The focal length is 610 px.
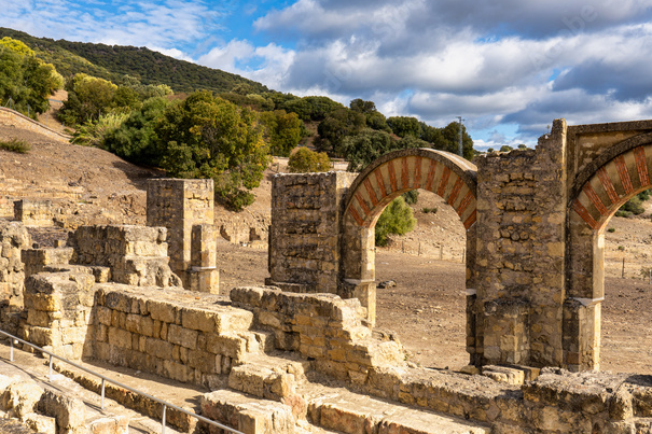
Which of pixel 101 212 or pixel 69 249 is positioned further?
pixel 101 212

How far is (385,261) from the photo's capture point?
87.3ft

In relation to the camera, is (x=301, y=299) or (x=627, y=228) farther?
(x=627, y=228)

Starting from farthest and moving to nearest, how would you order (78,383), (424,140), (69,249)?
(424,140)
(69,249)
(78,383)

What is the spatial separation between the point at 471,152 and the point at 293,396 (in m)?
51.0

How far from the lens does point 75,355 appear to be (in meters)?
8.71

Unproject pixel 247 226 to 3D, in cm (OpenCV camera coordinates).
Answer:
(-405, 49, 3126)

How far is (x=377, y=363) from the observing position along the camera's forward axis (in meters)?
7.17

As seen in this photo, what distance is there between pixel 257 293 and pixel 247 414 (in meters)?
2.44

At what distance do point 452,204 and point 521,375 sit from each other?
11.1 ft

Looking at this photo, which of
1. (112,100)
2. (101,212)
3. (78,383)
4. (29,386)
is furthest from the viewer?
(112,100)

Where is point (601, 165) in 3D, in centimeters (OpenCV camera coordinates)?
(396, -75, 906)

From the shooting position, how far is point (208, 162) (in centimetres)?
3313

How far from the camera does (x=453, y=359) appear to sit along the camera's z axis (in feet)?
39.1

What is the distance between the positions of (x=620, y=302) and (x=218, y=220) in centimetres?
1941

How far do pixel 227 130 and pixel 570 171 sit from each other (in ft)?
84.3

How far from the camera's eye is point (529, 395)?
581 cm

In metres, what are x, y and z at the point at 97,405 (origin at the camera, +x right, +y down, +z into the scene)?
(-2.47, 2.04, 6.52)

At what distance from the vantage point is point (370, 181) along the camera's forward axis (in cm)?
1147

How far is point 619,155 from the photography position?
8916 mm

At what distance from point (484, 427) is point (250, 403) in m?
2.34

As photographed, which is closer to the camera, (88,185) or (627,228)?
(88,185)

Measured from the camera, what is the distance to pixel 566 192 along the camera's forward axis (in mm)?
9367
